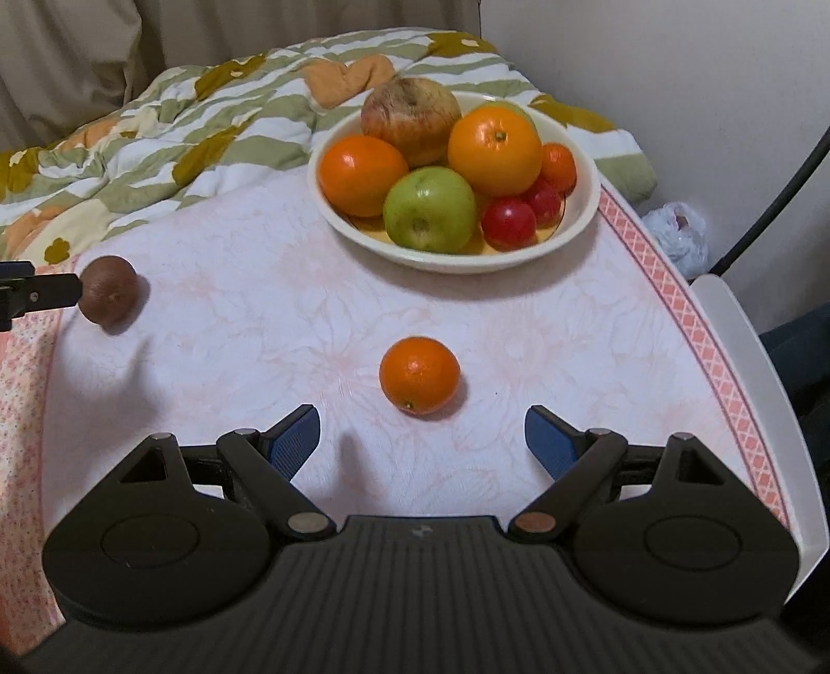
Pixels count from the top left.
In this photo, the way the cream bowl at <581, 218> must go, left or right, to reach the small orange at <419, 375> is left.
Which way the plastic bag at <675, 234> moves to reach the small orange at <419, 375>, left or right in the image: left.
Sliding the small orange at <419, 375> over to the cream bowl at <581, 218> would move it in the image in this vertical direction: up.
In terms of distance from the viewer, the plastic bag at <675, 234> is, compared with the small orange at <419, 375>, farther.
